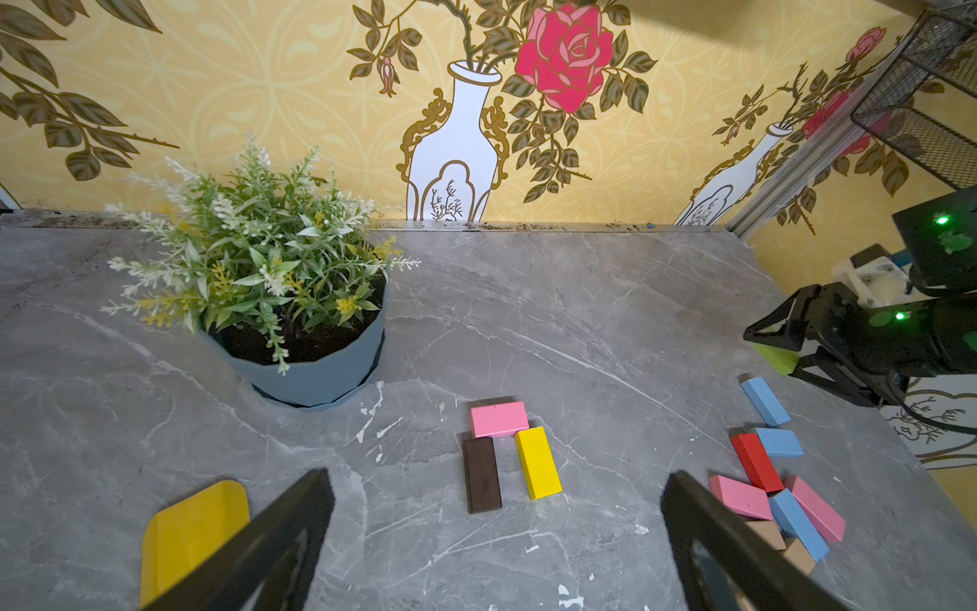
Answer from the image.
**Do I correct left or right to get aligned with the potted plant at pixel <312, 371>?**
left

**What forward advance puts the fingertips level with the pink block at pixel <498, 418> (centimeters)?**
20.4 cm

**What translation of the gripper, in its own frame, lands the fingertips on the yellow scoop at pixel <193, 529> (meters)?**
left 0.221 m, then down 0.172 m, then forward 0.090 m

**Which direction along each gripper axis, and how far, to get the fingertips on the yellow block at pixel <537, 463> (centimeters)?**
right 4.7 cm, then down 21.0 cm, then forward 17.3 cm

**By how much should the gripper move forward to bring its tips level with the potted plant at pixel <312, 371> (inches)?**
5.2 in

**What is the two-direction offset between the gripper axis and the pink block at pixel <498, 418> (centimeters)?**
right 0.8 cm, then down 18.4 cm

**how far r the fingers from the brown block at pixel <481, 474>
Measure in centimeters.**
25.6 cm

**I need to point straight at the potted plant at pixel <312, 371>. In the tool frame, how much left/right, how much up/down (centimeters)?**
left 12.7 cm, then down 6.7 cm

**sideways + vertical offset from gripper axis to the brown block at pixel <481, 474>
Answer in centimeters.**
left 0.9 cm, then down 20.3 cm

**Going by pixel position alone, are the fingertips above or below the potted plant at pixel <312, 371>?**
below

